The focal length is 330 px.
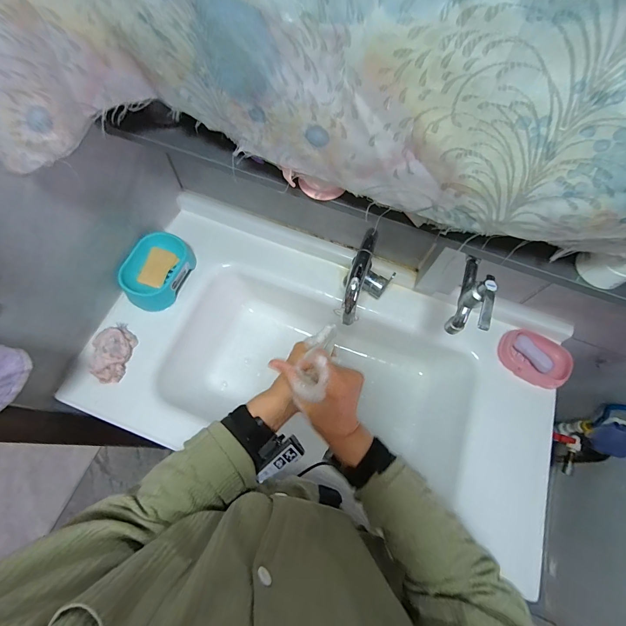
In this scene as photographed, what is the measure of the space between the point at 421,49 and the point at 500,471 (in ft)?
2.182

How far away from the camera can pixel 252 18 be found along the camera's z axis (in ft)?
0.895

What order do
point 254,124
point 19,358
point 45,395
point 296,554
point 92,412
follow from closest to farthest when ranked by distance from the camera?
point 296,554 → point 254,124 → point 19,358 → point 45,395 → point 92,412

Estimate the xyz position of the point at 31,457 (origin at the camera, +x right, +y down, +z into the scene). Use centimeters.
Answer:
(-104.7, 53.8, 123.7)

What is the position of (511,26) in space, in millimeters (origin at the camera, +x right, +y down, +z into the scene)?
(132, -191, 222)

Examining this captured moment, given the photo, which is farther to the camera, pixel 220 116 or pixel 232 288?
pixel 232 288

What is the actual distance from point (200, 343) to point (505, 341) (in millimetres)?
673

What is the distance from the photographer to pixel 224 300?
2.609 ft

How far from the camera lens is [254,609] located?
248 mm

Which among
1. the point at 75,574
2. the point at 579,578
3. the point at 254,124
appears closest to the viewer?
the point at 75,574

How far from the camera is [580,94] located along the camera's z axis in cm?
24.1

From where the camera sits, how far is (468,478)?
61.6 cm

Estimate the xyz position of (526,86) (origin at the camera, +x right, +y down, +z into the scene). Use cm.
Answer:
(15.9, -16.9, 24.8)

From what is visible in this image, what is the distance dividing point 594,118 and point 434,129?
0.371 ft

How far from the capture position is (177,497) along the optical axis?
0.361 metres

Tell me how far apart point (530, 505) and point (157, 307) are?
0.795 metres

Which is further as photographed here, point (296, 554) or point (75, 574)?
point (296, 554)

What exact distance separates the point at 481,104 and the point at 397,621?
1.507 ft

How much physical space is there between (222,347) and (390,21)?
2.286 ft

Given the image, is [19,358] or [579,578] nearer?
[19,358]

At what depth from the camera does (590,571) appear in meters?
1.032

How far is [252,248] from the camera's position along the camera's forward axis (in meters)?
0.770

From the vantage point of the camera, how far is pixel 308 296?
32.22 inches
